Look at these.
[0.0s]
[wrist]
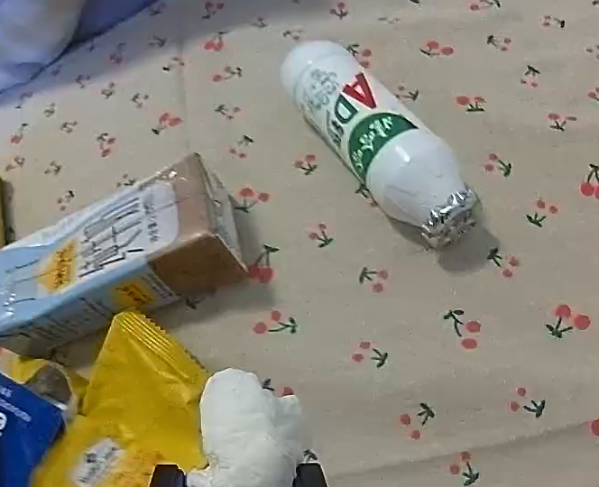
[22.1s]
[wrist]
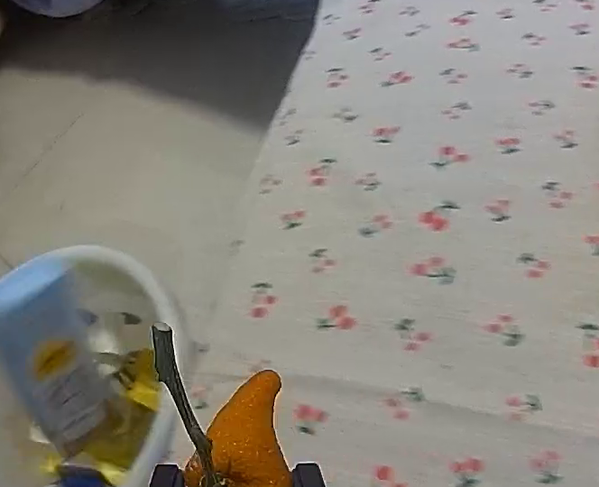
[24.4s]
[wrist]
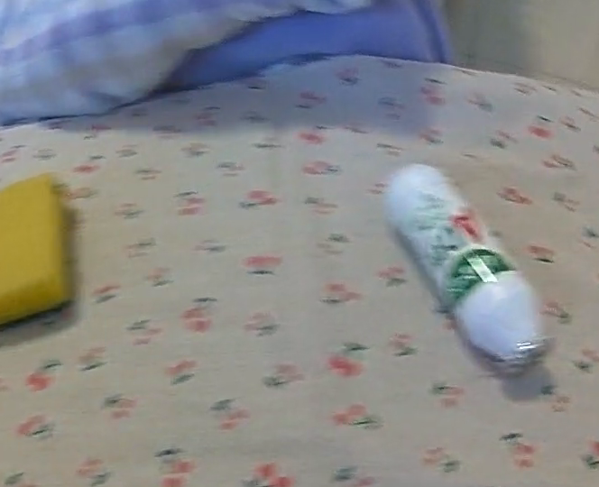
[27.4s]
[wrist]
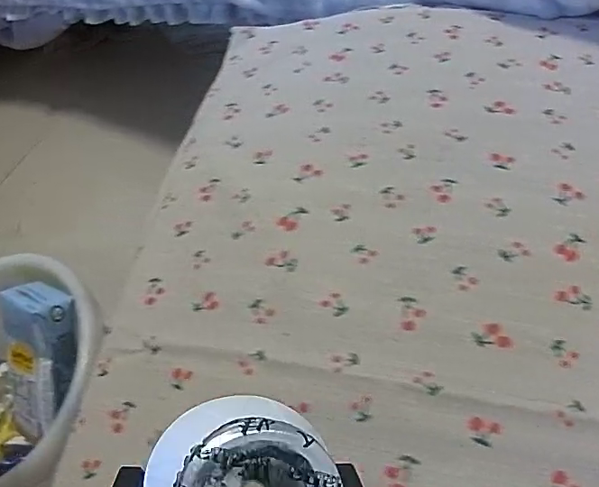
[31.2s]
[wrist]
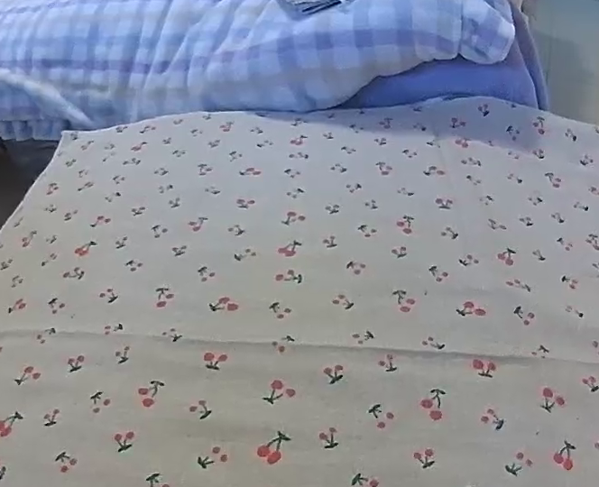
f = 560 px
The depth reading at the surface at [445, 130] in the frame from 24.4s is 34.8 centimetres.
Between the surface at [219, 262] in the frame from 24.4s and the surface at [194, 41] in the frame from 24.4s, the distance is 15.2 centimetres.
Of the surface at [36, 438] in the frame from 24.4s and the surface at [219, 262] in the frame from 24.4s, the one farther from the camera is the surface at [219, 262] in the frame from 24.4s.
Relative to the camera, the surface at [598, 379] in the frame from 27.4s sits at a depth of 21.7 centimetres.
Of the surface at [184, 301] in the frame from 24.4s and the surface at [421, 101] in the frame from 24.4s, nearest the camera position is the surface at [184, 301] in the frame from 24.4s.
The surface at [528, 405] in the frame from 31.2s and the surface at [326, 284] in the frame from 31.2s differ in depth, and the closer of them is the surface at [528, 405] in the frame from 31.2s.
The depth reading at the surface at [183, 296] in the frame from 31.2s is 34.7 centimetres.
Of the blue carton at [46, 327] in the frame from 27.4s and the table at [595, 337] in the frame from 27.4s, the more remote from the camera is the blue carton.
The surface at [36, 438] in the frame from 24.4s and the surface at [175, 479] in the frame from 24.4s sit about 7.4 centimetres from each other.
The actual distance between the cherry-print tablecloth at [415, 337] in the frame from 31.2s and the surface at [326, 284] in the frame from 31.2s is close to 6.8 centimetres.
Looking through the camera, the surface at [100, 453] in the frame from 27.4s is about 26.1 centimetres away.
